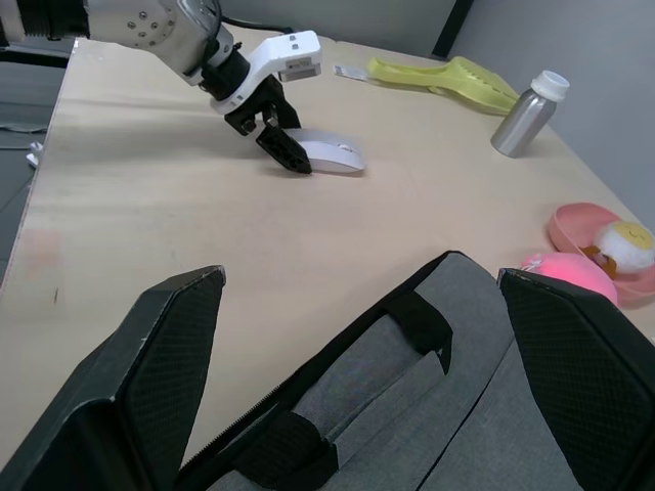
How far is the black-trimmed fabric seen at (x=426, y=329) from me, looking through this camera?
=> 28.4cm
If I drew a straight line from the black-trimmed fabric seen at (x=426, y=329) to the mouse seen at (x=333, y=153), how long would it be?
=> 22.6cm
Longest visible extent of the black-trimmed fabric seen at (x=426, y=329)?
=> 5.6cm
Distance of the mouse seen at (x=333, y=153) from the lens?
=> 43.4cm
